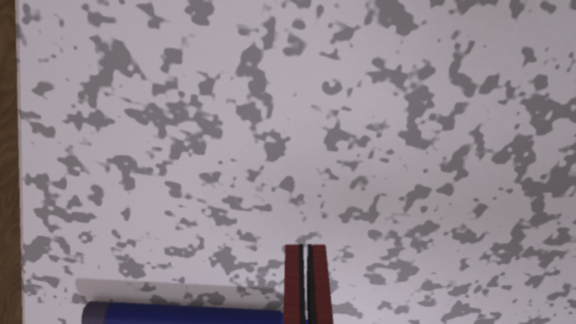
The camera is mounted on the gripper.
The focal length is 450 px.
which is deeper point <283, 136> or the marker near <175, 314>
Looks like the marker near <175, 314>.
Is point <430, 13> out past 8 cm from the camera?
yes
How far is point <520, 220> from me, looking through this camera?
Depth: 16.7 cm.
